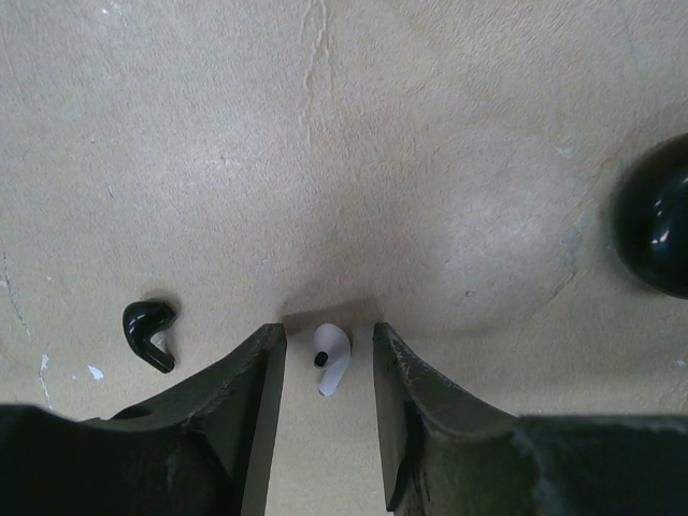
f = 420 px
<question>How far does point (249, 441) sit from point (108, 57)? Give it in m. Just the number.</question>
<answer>0.115</answer>
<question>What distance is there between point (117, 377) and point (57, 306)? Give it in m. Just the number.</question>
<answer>0.037</answer>
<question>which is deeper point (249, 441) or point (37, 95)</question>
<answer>point (37, 95)</answer>
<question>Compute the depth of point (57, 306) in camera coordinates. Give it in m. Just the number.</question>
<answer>0.160</answer>
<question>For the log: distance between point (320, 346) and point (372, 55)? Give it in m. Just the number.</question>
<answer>0.095</answer>
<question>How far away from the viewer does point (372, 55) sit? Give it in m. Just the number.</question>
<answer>0.116</answer>
